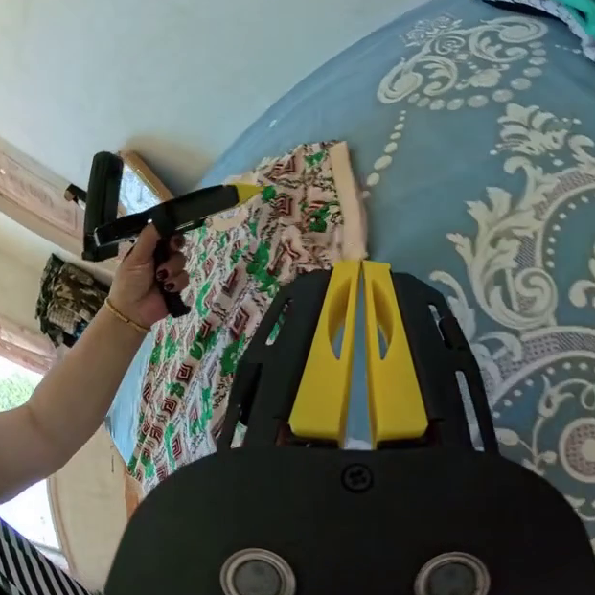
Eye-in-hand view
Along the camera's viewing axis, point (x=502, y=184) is 6.1 inches out.
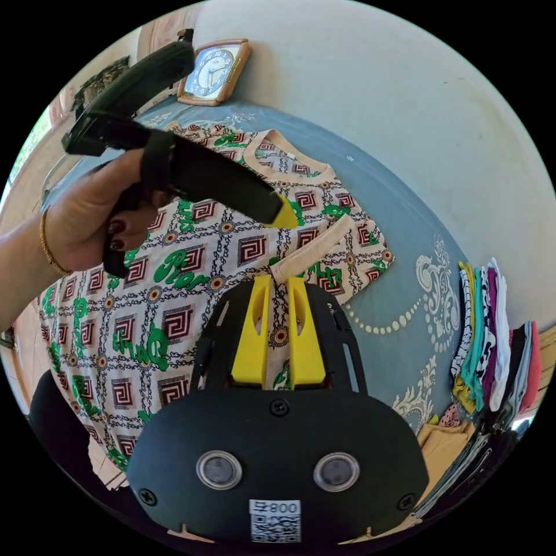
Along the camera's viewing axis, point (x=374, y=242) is 11.7 inches out.
